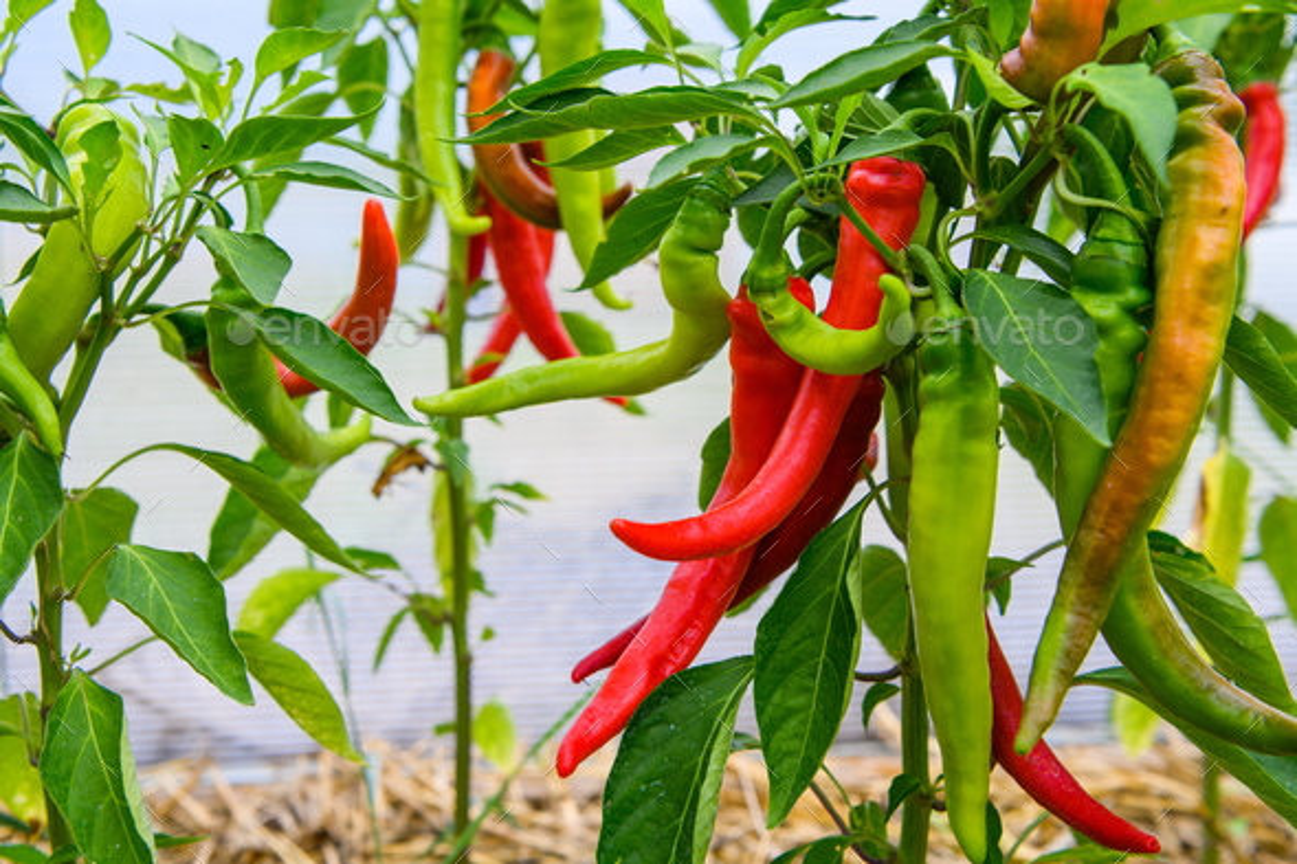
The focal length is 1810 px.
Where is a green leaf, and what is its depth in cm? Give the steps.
Pixel: (807, 662)
Edges: (774, 825), (858, 504)
Apparent span = √((858 − 774)² + (825 − 504)²) = 332 px
Actual span ≈ 9.8 cm
Depth = focal length × actual span ÷ apparent span = 1810 × 9.8 ÷ 332 = 53.4 cm
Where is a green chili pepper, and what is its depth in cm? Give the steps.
Pixel: (640, 361)
Edges: (445, 416), (728, 225)
Apparent span = √((728 − 445)² + (416 − 225)²) = 341 px
Actual span ≈ 10.4 cm
Depth = focal length × actual span ÷ apparent span = 1810 × 10.4 ÷ 341 = 55.2 cm
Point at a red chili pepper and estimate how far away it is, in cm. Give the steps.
Pixel: (814, 394)
Edges: (708, 557), (919, 170)
Apparent span = √((919 − 708)² + (557 − 170)²) = 441 px
Actual span ≈ 12.8 cm
Depth = focal length × actual span ÷ apparent span = 1810 × 12.8 ÷ 441 = 52.5 cm
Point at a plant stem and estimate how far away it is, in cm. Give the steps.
Pixel: (460, 535)
Edges: (456, 236), (460, 829)
Apparent span = √((460 − 456)² + (829 − 236)²) = 593 px
Actual span ≈ 26.4 cm
Depth = focal length × actual span ÷ apparent span = 1810 × 26.4 ÷ 593 = 80.6 cm
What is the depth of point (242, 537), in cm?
72.2
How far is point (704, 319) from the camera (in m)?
0.541
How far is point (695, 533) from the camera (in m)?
0.504
